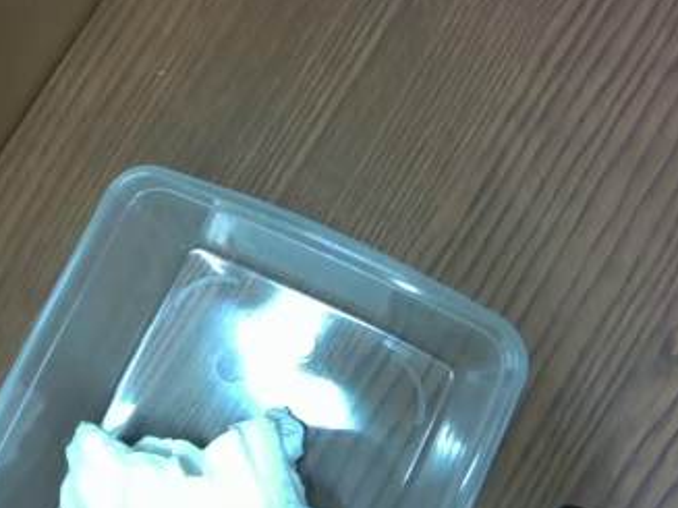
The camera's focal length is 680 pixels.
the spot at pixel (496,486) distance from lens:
34 centimeters.
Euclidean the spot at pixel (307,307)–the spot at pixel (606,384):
15 centimeters.
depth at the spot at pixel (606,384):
35 centimeters.
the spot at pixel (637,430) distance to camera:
35 centimeters.
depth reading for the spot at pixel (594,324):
36 centimeters.
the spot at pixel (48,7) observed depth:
38 centimeters.
